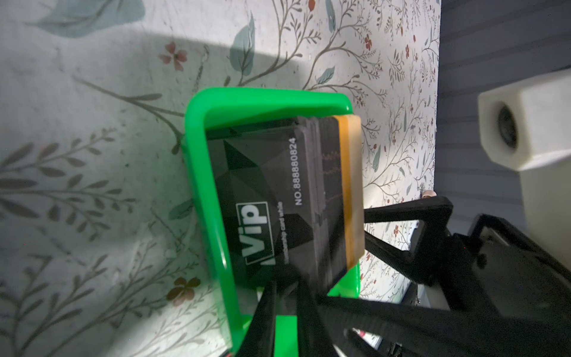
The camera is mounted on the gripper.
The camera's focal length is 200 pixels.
[request] Need to know the nearer one: the point at x=205, y=42 or the point at x=296, y=34.
[reply] the point at x=205, y=42
[request] how far away is the credit cards near x=278, y=191 from the camera in this shot
Use millimetres.
[reply] approx. 86 millimeters
[request] Measure how far the credit cards near x=278, y=191 and the point at x=350, y=335 are from each other. Use millimetres.
[reply] approx. 69 millimeters
[request] What distance is the point at x=382, y=293 from the camera at, in millimetres?
[reply] approx. 294 millimeters
[request] Give me the depth of the point at x=350, y=335. Use millimetres.
[reply] approx. 90 millimeters
